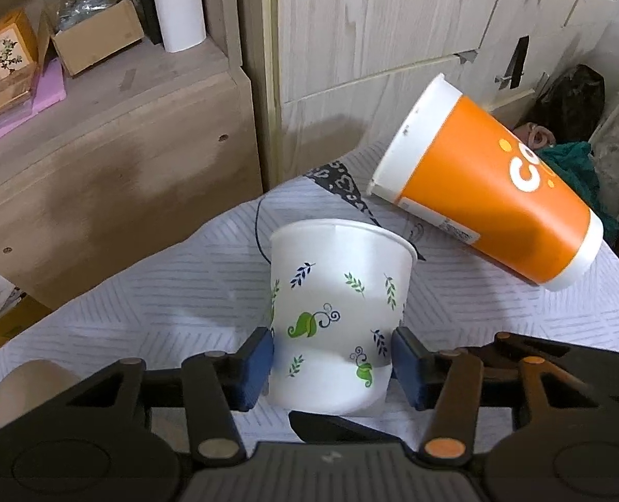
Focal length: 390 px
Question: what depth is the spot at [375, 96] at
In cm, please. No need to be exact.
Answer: It's 53 cm away.

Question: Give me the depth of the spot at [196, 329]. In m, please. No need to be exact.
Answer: Roughly 0.20 m from the viewpoint.

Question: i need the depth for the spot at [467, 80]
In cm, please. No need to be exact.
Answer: About 63 cm.

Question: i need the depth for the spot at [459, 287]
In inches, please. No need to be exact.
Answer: Around 9 in.

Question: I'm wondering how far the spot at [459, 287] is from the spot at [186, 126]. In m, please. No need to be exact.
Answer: 0.37 m or so.

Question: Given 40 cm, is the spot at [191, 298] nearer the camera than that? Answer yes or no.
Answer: yes

